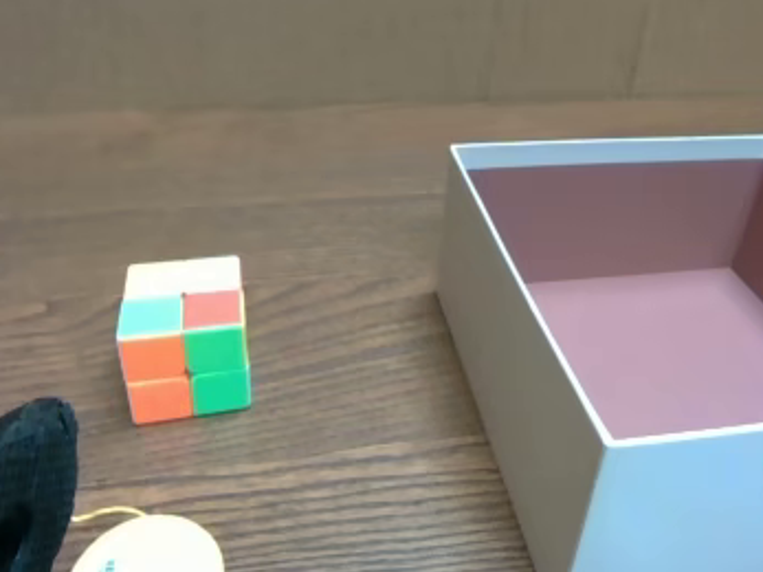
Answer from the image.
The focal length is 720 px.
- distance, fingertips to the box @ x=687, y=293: 35.5 cm
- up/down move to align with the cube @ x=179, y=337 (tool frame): down 10.8 cm
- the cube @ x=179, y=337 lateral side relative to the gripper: left
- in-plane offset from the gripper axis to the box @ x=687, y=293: right 15.0 cm, then down 16.8 cm
